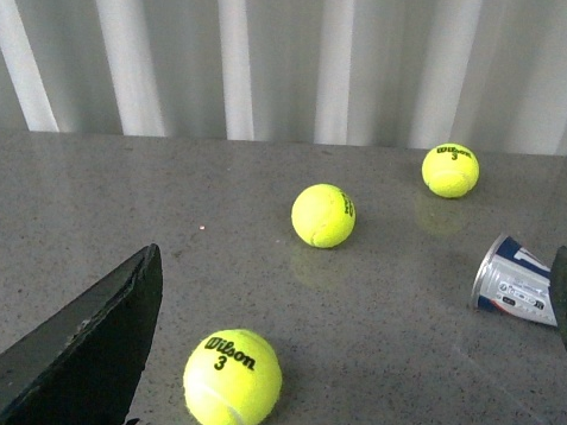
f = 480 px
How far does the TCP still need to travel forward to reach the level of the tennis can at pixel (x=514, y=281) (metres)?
0.212 m
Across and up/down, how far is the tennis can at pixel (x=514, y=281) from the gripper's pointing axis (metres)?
0.161 m to the right, 0.208 m down
